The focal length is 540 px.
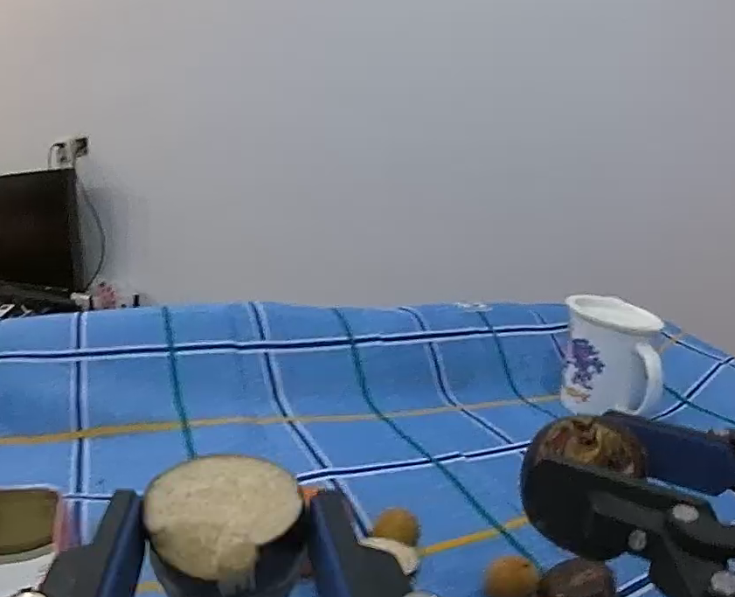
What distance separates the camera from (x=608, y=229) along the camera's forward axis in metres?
1.303

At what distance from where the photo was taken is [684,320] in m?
1.277

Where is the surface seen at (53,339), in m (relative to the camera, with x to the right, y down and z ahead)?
(-0.256, 0.030, 0.385)

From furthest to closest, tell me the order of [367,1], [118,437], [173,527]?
[367,1] > [118,437] > [173,527]

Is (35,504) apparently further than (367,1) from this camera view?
No

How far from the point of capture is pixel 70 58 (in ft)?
5.311

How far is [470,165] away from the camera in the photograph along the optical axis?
1374 millimetres

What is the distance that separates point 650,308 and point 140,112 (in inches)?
65.01

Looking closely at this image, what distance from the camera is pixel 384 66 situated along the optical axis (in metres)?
1.378

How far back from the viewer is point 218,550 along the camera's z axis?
0.095 m

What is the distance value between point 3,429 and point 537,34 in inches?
56.29

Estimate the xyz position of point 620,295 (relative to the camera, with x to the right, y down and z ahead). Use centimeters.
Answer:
(68.7, -2.7, 132.3)

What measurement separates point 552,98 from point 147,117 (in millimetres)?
1239

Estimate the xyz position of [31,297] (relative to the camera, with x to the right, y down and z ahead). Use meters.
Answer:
(-1.214, -0.032, 1.681)

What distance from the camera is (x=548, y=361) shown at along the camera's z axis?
21.11 inches

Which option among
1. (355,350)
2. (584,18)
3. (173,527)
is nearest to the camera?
(173,527)

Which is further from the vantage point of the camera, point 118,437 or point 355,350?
point 355,350

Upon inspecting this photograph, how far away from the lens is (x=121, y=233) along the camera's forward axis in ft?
5.586

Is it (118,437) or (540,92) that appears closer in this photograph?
(118,437)

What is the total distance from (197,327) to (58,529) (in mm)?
272

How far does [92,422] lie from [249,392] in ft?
0.419

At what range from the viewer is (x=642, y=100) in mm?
1204

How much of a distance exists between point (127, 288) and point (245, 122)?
2.374 ft
